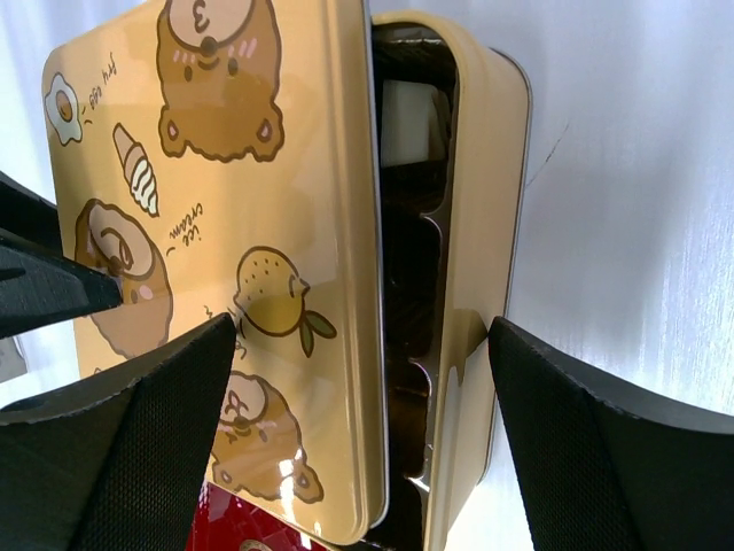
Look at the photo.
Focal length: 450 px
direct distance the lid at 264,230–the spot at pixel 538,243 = 0.092 metres.
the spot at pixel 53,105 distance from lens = 0.193 metres.
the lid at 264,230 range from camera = 0.131 metres.
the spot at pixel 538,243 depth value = 0.155 metres.
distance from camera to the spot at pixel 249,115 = 0.125 metres.
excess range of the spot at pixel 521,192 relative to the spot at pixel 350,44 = 0.047 metres.
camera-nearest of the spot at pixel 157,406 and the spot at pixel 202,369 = The spot at pixel 157,406.
